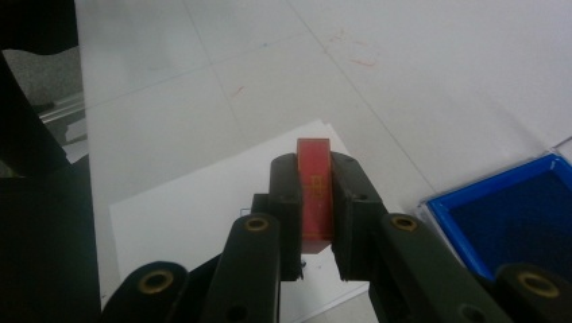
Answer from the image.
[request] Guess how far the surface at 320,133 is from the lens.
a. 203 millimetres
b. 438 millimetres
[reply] a
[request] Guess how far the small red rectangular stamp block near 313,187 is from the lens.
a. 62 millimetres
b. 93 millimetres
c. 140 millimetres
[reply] b
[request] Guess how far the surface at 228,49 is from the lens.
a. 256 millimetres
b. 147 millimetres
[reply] a
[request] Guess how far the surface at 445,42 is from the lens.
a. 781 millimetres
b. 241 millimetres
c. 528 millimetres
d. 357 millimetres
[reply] b
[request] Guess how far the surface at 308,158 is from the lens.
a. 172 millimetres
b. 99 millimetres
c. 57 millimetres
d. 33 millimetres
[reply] b
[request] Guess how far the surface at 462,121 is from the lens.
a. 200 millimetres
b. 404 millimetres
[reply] a
